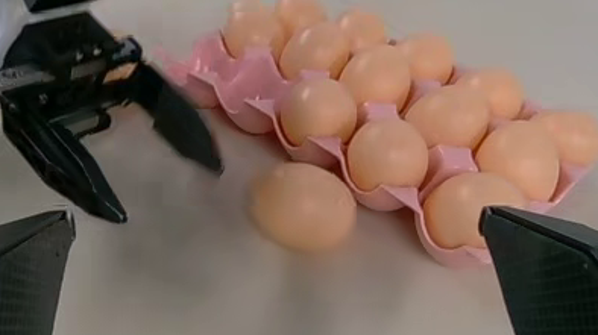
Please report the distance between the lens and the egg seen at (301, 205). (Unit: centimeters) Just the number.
29.1
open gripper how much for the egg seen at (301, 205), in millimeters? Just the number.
52
